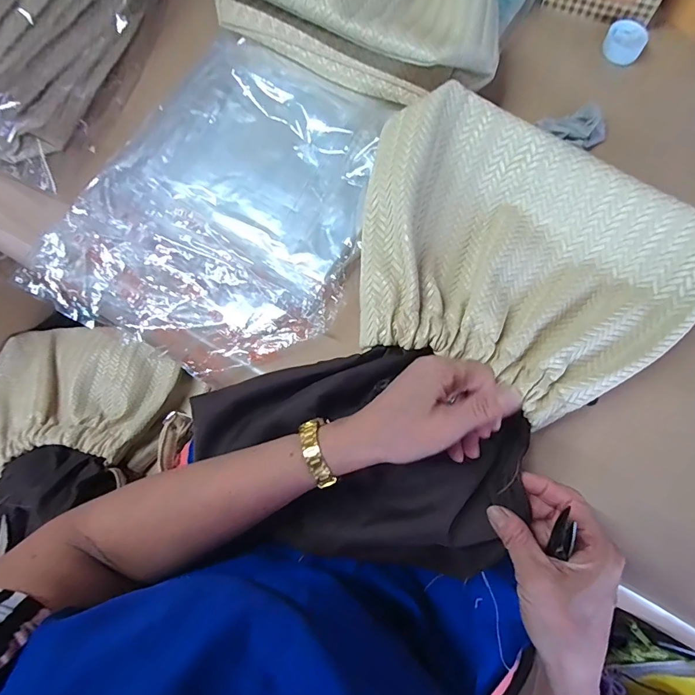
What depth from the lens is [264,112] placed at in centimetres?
46.0

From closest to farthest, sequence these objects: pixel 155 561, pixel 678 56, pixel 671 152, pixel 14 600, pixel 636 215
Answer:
pixel 14 600, pixel 155 561, pixel 636 215, pixel 671 152, pixel 678 56

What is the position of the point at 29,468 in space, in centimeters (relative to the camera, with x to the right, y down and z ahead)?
(-45.2, 17.7, 62.9)

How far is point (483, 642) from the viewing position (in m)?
0.379

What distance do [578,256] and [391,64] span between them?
260 millimetres

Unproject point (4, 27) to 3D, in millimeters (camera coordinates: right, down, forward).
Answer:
(-301, -281, 419)

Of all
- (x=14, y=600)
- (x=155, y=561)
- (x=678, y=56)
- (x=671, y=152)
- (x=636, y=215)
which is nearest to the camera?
(x=14, y=600)

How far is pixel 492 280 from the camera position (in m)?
0.355

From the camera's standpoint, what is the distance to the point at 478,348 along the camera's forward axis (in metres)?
0.342

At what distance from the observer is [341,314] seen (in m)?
0.392

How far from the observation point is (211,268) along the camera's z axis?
1.346 feet

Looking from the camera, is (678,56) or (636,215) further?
(678,56)

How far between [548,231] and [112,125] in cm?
47.9

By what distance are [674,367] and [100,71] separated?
663mm

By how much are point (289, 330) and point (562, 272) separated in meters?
0.258

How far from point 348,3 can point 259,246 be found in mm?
231

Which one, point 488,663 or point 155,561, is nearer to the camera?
point 155,561

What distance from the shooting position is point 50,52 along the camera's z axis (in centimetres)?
45.7

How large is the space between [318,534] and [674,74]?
2.010ft

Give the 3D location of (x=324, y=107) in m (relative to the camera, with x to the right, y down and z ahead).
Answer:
(-0.021, -0.241, 0.446)

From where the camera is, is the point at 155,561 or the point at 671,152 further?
the point at 671,152

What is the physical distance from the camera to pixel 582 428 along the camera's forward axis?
13.82 inches

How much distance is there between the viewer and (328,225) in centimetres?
41.6
